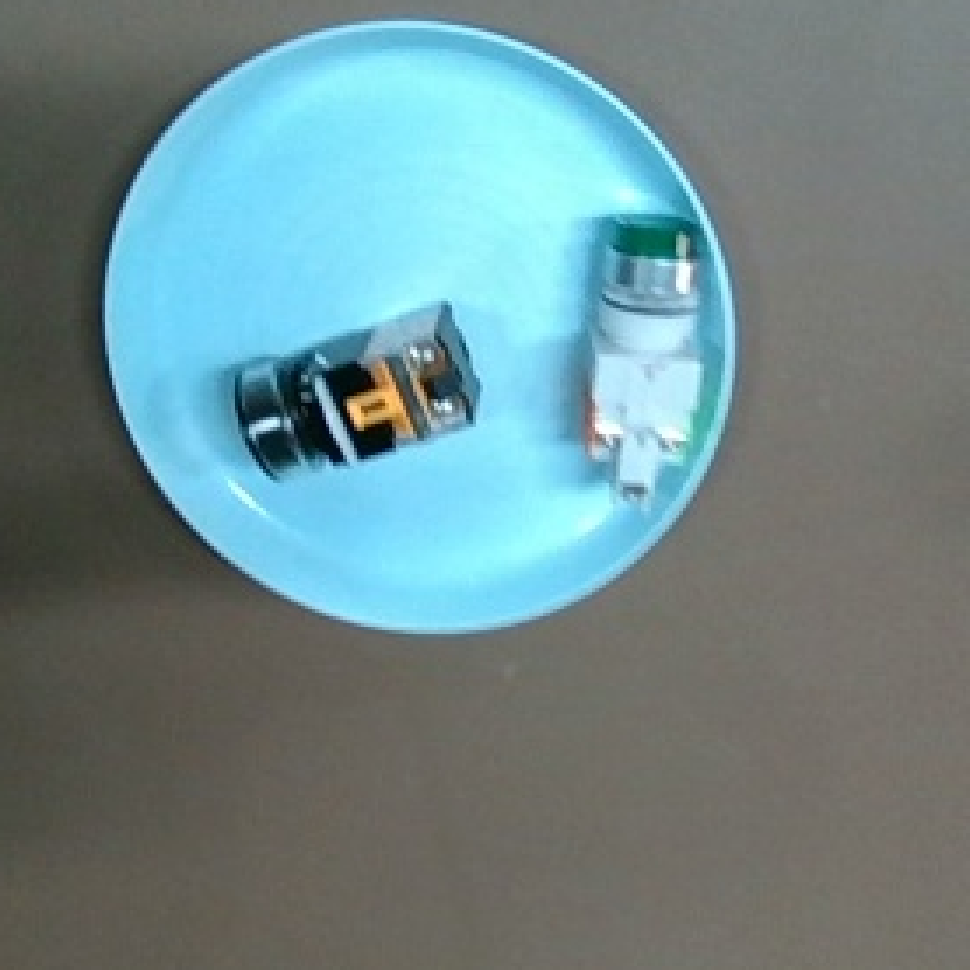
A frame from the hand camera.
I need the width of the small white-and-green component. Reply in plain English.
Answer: roughly 3.0 centimetres
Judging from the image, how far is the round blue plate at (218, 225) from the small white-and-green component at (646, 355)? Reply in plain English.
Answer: Close to 13.1 centimetres.
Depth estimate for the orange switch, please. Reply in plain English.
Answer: It's 39.0 centimetres away.
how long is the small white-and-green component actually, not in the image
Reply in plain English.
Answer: Roughly 7.9 centimetres at its longest.
